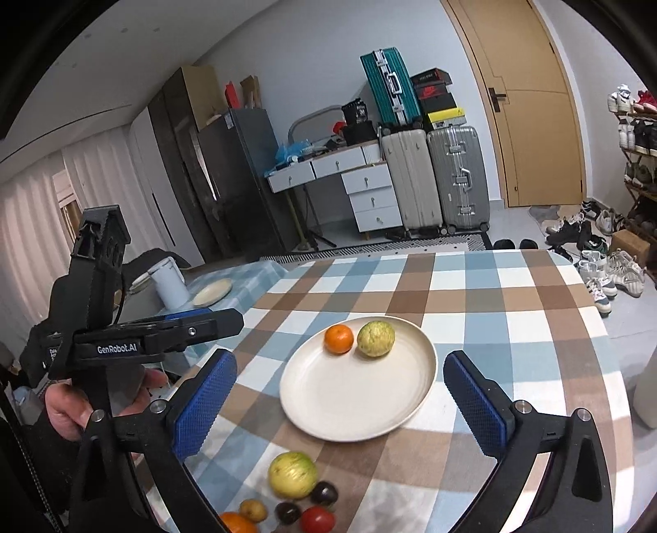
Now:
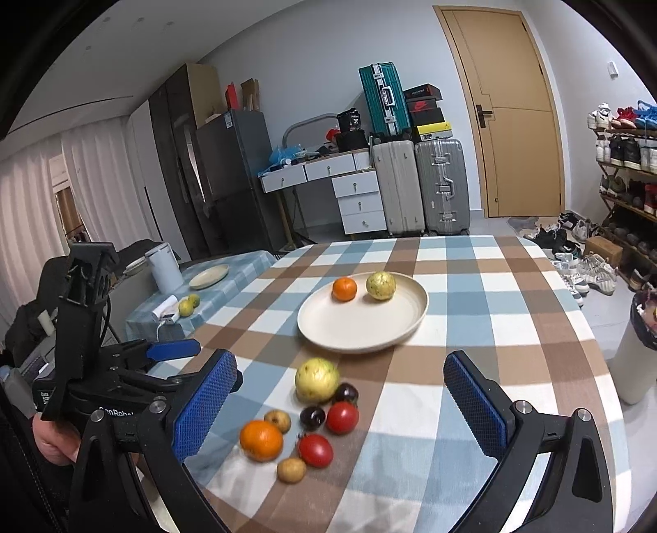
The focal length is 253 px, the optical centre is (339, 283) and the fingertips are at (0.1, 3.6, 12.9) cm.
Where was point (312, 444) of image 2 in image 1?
out of view
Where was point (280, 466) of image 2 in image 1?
out of view
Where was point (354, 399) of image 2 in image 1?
[332, 502]
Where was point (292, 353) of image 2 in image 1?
[276, 423]
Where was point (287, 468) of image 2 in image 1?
out of view
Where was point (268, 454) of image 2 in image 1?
out of view
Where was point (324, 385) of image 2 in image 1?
[297, 488]
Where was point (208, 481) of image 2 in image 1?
out of view
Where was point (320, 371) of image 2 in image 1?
[293, 473]
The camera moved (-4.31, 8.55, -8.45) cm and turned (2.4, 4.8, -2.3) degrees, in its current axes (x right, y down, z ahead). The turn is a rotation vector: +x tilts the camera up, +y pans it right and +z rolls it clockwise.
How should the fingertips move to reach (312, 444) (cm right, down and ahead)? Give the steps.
Match in image 1: out of view, so can't triangulate
Estimated depth ≈ 18.8 cm
Right of the camera ≈ -2.4 cm
Down from the camera ≈ 14.1 cm
Offset = (right, down, depth) − fingertips = (-2.4, 14.1, 18.8) − (0.1, 3.6, 12.9) = (-2.5, 10.5, 5.9) cm
Is that point where the fingertips would close? no
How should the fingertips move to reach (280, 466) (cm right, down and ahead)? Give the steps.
Match in image 1: out of view, so can't triangulate
Estimated depth ≈ 17.4 cm
Right of the camera ≈ -5.2 cm
Down from the camera ≈ 16.0 cm
Offset = (right, down, depth) − fingertips = (-5.2, 16.0, 17.4) − (0.1, 3.6, 12.9) = (-5.3, 12.4, 4.5) cm
Is that point where the fingertips would close? no
